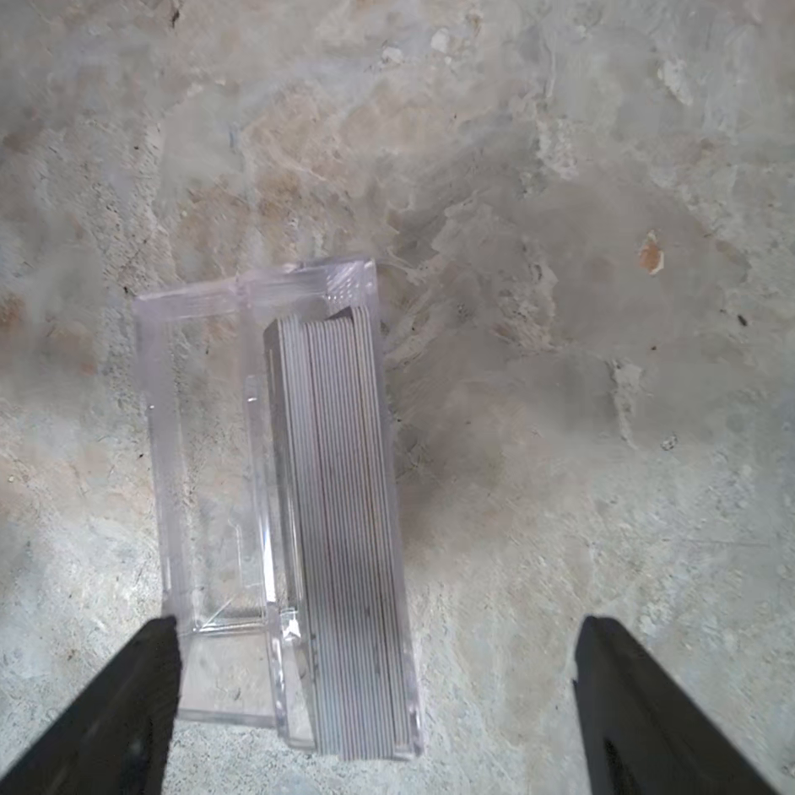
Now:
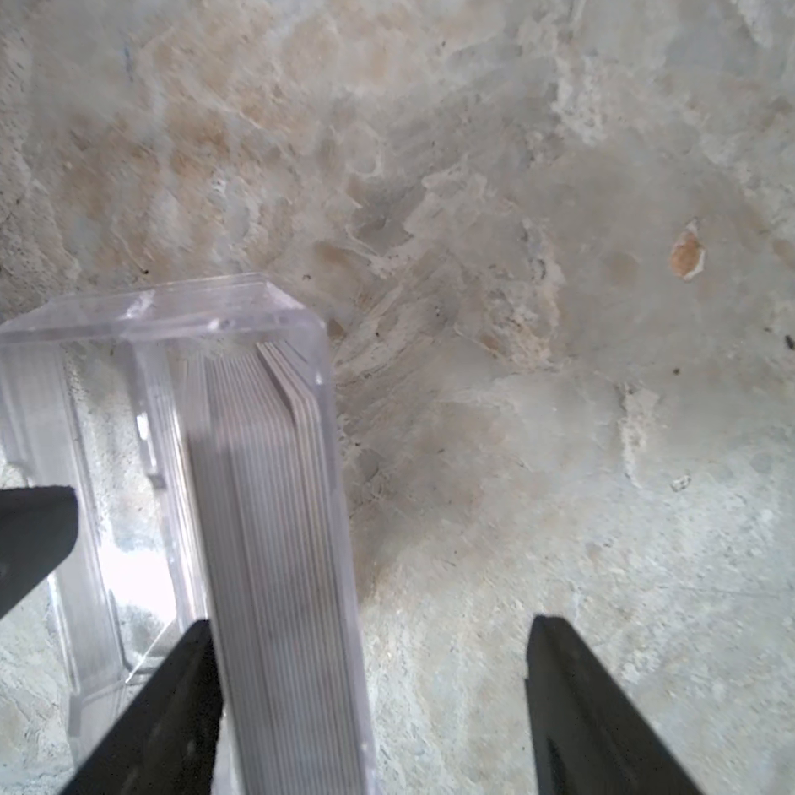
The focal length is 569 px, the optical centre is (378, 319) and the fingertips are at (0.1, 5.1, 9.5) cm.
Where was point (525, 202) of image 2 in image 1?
[522, 223]
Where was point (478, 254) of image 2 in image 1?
[488, 263]
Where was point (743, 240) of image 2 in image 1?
[693, 243]
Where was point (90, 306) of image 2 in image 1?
[196, 289]
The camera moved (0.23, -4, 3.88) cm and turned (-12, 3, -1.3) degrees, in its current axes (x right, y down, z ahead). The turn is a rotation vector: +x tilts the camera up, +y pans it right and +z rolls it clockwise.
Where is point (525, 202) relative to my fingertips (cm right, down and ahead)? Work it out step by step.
Match in image 1: (522, 223)
Lens distortion: small
Without the rotation = (522, 223) rotated by (12, -3, 1.3) degrees = (502, 99)
Parallax in y = 99 - 202 = -103 px
Pixels from centre = 99 - 319 = -220 px
Depth = (focal length × move down - pixels from centre × move ahead) / parallax = (569 × (-4) - (-220) × 3.88) / (-103) = (-2276 - (-853.6)) / (-103) = -1422.4 / (-103) = 13.8 cm
Right of the camera ≈ 3.6 cm
Down from the camera ≈ -2.6 cm
From the fingertips = (right, down, depth) - fingertips = (3.6, -2.6, 13.8) - (0.1, 5.1, 9.5) = (3.5, -7.7, 4.3) cm
Between the fingers? no
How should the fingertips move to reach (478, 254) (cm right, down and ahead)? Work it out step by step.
Match in image 1: (488, 263)
Lens distortion: small
Without the rotation = (488, 263) rotated by (12, -3, 1.3) degrees = (464, 142)
Parallax in y = 142 - 254 = -112 px
Pixels from centre = 142 - 319 = -177 px
Depth = (focal length × move down - pixels from centre × move ahead) / parallax = (569 × (-4) - (-177) × 3.88) / (-112) = (-2276 - (-686.76)) / (-112) = -1589.24 / (-112) = 14.2 cm
Right of the camera = (x - centre x) × depth / focal length = (478 - 378) × 14.2 / 569 = 2.5 cm
Down from the camera = (y - centre y) × depth / focal length = (254 - 319) × 14.2 / 569 = -1.6 cm
From the fingertips = (right, down, depth) - fingertips = (2.5, -1.6, 14.2) - (0.1, 5.1, 9.5) = (2.4, -6.7, 4.7) cm
Between the fingers? no
